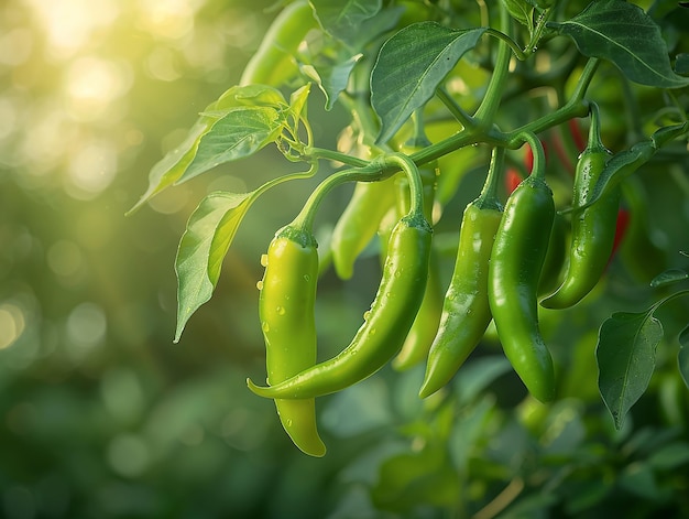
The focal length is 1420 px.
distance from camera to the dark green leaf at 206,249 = 50.5 centimeters
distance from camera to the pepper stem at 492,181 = 50.8 centimeters
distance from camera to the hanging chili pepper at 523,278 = 49.1 centimeters
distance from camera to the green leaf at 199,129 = 53.8 centimeters
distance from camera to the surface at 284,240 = 50.1 centimeters
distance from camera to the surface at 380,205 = 59.7 centimeters
